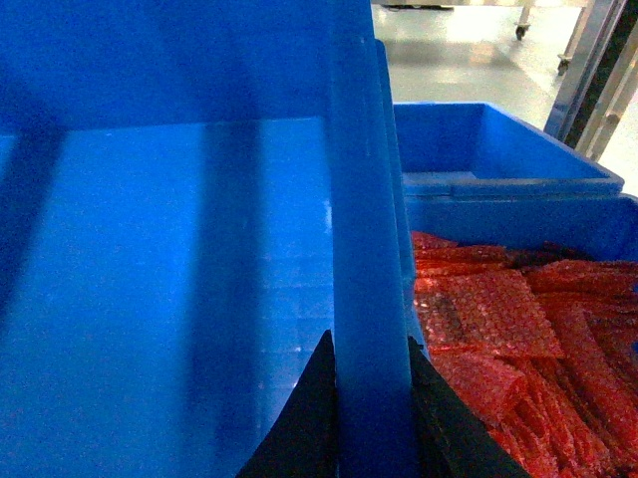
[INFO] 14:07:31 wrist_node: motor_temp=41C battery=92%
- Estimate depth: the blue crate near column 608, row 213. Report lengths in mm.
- 523 mm
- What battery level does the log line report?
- The log line reports a battery level of 92%.
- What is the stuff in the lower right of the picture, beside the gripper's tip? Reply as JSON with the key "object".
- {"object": "red mesh netting or bags"}
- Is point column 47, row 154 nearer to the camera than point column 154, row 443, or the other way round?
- point column 154, row 443
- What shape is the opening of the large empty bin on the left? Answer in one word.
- Rectangular
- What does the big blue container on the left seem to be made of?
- It seems to be made of plastic.
